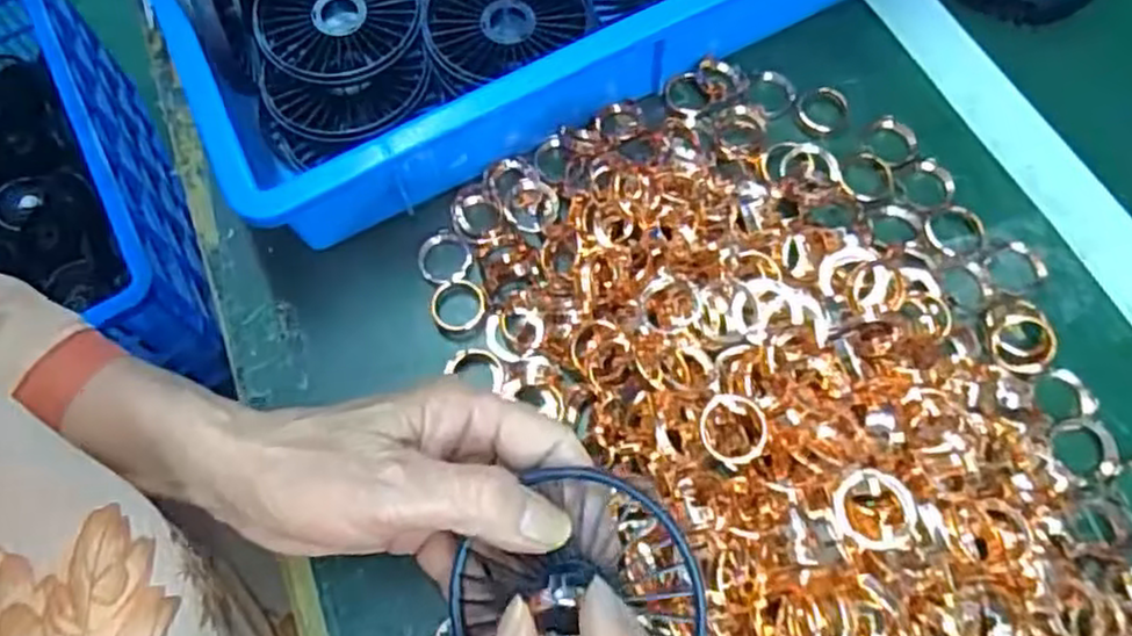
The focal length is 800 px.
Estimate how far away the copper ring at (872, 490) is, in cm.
30.3
